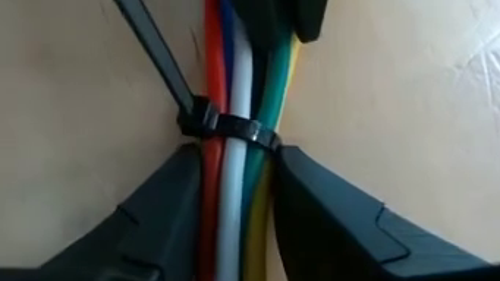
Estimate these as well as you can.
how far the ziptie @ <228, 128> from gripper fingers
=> The fingertips are 0.6 inches from the ziptie @ <228, 128>.
